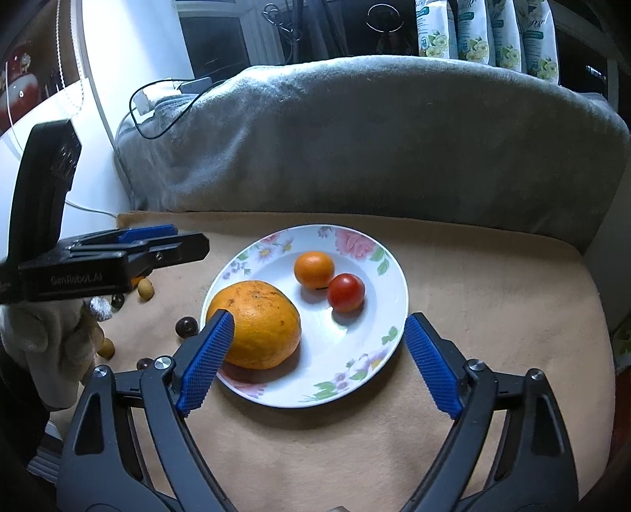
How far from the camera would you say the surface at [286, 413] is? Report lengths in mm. About 150 mm
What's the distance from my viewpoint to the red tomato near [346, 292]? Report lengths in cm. About 19.0 cm
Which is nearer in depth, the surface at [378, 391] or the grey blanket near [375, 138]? The surface at [378, 391]
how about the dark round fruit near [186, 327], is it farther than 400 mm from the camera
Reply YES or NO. NO
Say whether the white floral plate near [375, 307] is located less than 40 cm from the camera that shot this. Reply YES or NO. YES
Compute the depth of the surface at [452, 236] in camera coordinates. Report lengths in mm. About 233 mm
